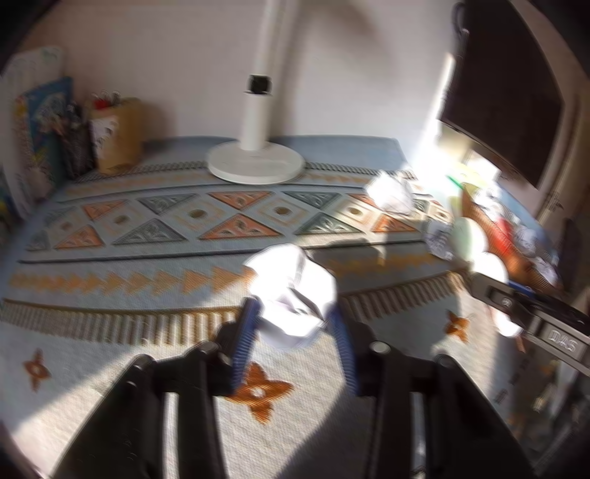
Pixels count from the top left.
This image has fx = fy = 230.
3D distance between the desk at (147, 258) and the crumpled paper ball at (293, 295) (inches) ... 6.3
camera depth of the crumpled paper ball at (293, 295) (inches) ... 3.8
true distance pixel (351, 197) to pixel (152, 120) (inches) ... 15.4
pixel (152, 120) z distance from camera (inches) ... 12.7
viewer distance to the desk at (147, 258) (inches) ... 7.1
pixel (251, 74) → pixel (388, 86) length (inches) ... 11.3
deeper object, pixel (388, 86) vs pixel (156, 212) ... pixel (388, 86)
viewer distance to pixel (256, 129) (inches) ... 12.9
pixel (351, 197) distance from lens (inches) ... 12.6
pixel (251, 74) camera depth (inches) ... 12.4
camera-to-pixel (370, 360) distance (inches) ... 2.8
